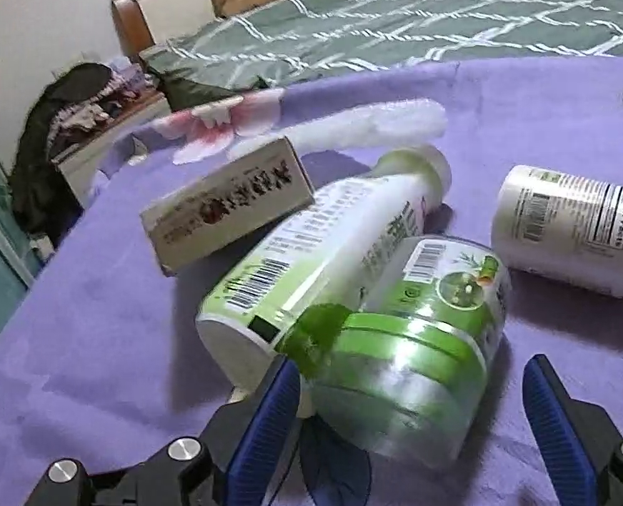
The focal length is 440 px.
please estimate depth for the point at (41, 139)
1) 5 ft 2) 8 ft
1)
please estimate depth for the point at (108, 23)
1) 4 ft 2) 6 ft
2)
please estimate depth for the point at (76, 131)
1) 3 ft 2) 1 ft 3) 2 ft 4) 6 ft
4)
please estimate depth for the point at (76, 18)
1) 6 ft 2) 3 ft
1)
Can you estimate how far the point at (173, 203) is from the point at (41, 139)?
1) 6 ft 2) 4 ft
1)
